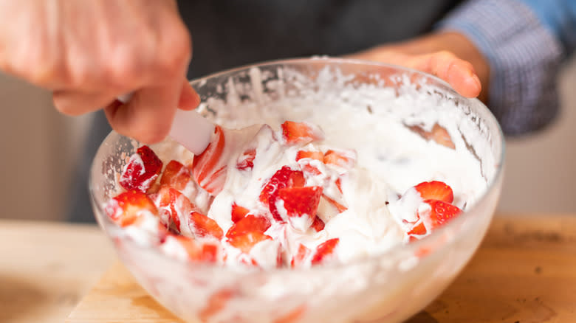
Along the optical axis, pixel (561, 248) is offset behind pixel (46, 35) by 7.7 in.
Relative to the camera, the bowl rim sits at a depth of 16.4 in.
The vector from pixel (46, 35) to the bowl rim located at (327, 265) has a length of 7.7 in.
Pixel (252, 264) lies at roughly 18.8 in from the camera.
